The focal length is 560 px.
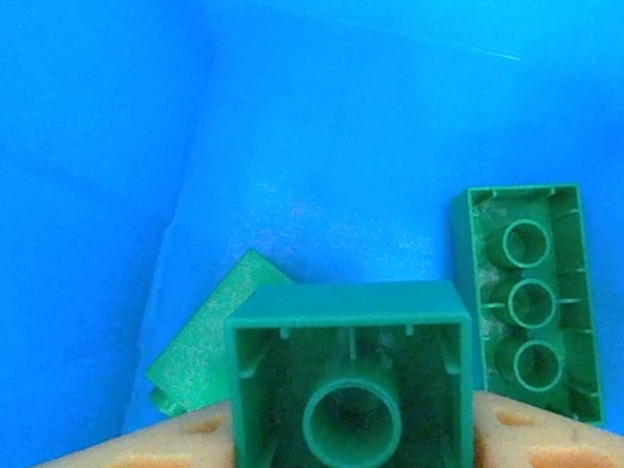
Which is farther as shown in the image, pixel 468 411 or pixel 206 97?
pixel 206 97

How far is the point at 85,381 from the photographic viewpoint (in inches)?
5.19

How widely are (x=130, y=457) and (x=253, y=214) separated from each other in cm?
10.2

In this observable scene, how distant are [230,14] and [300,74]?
0.028 m

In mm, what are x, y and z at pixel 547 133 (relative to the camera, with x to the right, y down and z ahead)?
(75, -32, 169)

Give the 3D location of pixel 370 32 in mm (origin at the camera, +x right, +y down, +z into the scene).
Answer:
(18, -64, 171)

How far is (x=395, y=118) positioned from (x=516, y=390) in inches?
3.42

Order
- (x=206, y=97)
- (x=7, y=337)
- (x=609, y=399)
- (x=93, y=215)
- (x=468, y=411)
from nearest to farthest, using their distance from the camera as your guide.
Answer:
(x=468, y=411) < (x=7, y=337) < (x=93, y=215) < (x=609, y=399) < (x=206, y=97)

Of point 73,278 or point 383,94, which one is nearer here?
point 73,278

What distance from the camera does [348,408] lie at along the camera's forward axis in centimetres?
9.2

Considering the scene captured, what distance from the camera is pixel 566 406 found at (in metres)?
0.148

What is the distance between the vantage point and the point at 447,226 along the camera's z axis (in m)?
0.168

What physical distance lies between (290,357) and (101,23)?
69 millimetres

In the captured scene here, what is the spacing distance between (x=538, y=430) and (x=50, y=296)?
8.8cm

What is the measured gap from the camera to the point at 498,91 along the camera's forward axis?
170 millimetres

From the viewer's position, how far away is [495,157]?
169 millimetres

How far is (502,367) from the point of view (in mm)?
148

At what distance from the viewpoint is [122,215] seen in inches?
5.19

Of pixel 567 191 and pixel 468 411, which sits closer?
pixel 468 411

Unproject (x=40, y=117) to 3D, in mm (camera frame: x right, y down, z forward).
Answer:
(-43, -19, 91)

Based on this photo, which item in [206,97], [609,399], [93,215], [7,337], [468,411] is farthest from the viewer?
[206,97]

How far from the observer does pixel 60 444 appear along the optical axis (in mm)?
126

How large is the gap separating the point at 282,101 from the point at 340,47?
0.025m
